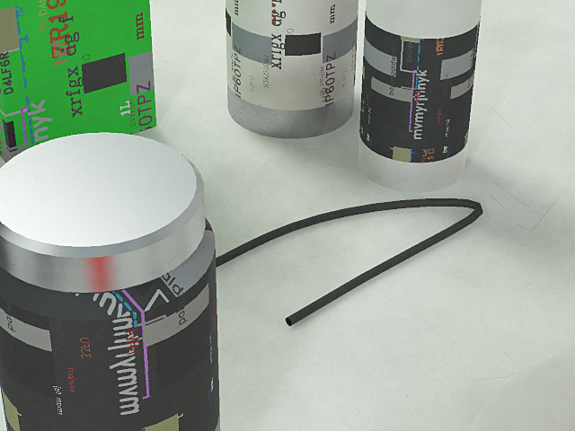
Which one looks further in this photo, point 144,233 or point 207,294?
point 207,294

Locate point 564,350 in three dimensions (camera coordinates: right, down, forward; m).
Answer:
(0.101, 0.049, 0.467)

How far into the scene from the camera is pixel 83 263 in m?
0.32

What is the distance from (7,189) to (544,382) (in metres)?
0.19

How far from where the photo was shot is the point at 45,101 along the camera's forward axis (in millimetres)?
552

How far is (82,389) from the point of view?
0.34 metres

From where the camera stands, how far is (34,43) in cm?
53.5

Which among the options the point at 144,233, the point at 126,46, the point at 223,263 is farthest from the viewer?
the point at 126,46

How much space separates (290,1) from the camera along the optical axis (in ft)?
1.79

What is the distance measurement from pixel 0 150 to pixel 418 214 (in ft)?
0.61

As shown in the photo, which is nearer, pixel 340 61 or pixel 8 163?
pixel 8 163

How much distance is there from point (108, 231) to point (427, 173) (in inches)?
9.62

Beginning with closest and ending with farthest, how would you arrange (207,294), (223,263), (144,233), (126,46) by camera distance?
(144,233)
(207,294)
(223,263)
(126,46)

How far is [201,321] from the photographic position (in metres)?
0.35

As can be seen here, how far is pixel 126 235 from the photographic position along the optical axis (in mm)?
325

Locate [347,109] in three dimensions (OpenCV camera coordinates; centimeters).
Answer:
(2.8, -4.9, 59.5)

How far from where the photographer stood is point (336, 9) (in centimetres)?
55.7

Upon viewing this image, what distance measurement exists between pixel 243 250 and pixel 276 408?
89mm

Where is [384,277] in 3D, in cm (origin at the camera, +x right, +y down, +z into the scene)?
(3.8, 2.4, 50.2)

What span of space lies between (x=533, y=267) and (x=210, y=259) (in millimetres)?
198

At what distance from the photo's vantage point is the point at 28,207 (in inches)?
13.18

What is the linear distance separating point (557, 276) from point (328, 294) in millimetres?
92

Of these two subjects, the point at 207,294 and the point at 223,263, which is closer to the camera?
the point at 207,294
